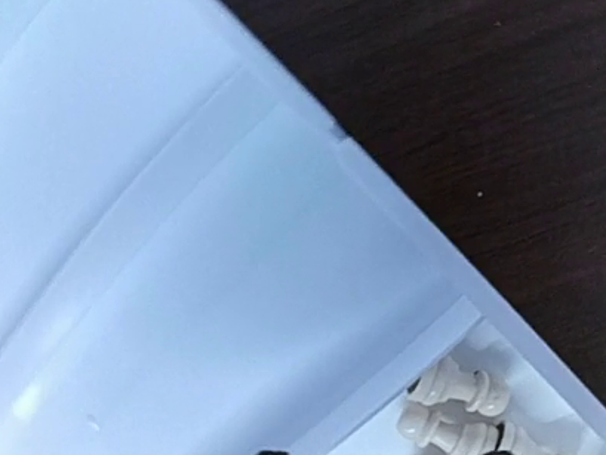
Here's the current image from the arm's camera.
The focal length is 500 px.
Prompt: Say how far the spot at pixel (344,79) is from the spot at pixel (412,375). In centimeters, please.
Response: 9.0 centimeters.

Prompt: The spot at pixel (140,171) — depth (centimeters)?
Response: 15.6 centimeters.

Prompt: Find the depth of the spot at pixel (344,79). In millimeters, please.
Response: 146 millimeters.

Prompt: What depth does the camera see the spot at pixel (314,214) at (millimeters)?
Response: 144 millimeters.

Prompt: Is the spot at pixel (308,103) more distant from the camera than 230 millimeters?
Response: No.

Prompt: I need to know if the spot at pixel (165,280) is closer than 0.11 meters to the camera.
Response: No.

